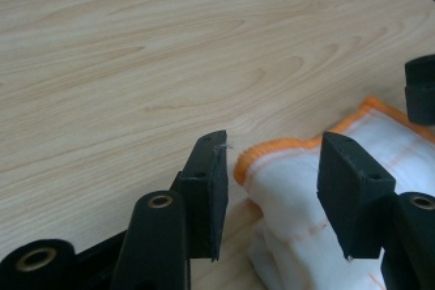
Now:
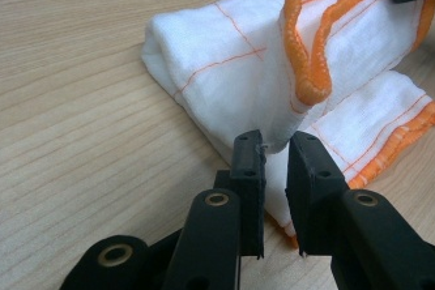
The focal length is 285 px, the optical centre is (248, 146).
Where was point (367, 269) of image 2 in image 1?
on the gripper
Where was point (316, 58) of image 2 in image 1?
moved
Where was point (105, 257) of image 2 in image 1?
on the gripper
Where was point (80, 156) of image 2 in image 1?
out of view
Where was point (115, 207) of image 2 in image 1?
out of view
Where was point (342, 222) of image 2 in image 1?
on the gripper
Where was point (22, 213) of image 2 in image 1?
out of view
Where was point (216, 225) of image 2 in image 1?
on the gripper
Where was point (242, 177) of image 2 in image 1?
on the gripper
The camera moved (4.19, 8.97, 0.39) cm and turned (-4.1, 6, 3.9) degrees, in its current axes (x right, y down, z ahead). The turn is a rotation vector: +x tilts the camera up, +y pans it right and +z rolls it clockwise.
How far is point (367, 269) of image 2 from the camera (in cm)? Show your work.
Same point in image 1: it moves with the camera, so can't triangulate
Depth ≈ 5.6 cm
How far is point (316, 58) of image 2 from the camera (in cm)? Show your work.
Same point in image 1: it moved, so can't triangulate
Depth ≈ 7.8 cm
